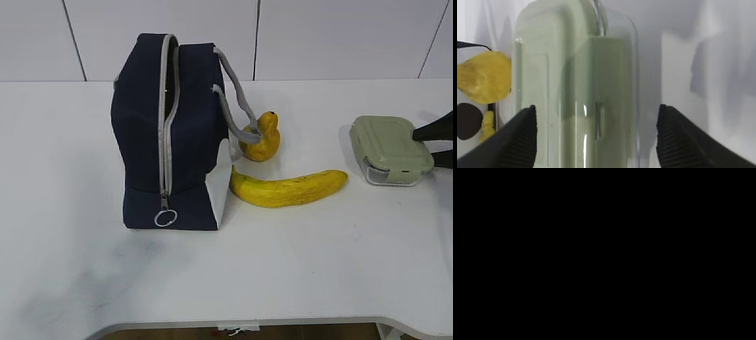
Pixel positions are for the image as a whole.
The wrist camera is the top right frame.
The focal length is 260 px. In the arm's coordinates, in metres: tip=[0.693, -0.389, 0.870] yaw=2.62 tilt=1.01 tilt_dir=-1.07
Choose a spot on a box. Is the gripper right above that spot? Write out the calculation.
Box: at (581, 109)
Spot straight below the gripper: (672, 111)
Error right in the image ~ -0.012 m
Error up in the image ~ 0.005 m
Image right, in the arm's axes = (cos(yaw), sin(yaw)) = (cos(2.62), sin(2.62)) = (-0.867, 0.498)
Image up, in the arm's axes = (-sin(yaw), cos(yaw)) = (-0.498, -0.867)
Move = error right * image right + error up * image up = -0.012 * (-0.867, 0.498) + 0.005 * (-0.498, -0.867) = (0.008, -0.010) m
New position = tip + move = (0.693, -0.389) + (0.008, -0.010) = (0.701, -0.399) m
Distance to move = sqrt(0.008**2 + (-0.010)**2) = 0.013 m
Lined up (within 0.02 m)? 0.013 < 0.02, so yes
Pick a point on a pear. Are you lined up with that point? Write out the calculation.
Pear: at (478, 78)
Spot straight below the gripper: (672, 111)
Error right in the image ~ -0.242 m
Error up in the image ~ 0.020 m
Image right, in the arm's axes = (cos(yaw), sin(yaw)) = (cos(2.62), sin(2.62)) = (-0.867, 0.498)
Image up, in the arm's axes = (-sin(yaw), cos(yaw)) = (-0.498, -0.867)
Move = error right * image right + error up * image up = -0.242 * (-0.867, 0.498) + 0.020 * (-0.498, -0.867) = (0.200, -0.138) m
New position = tip + move = (0.693, -0.389) + (0.200, -0.138) = (0.893, -0.527) m
Distance to move = sqrt(0.200**2 + (-0.138)**2) = 0.243 m
Lined up (within 0.02 m)? 0.243 >= 0.02, so no
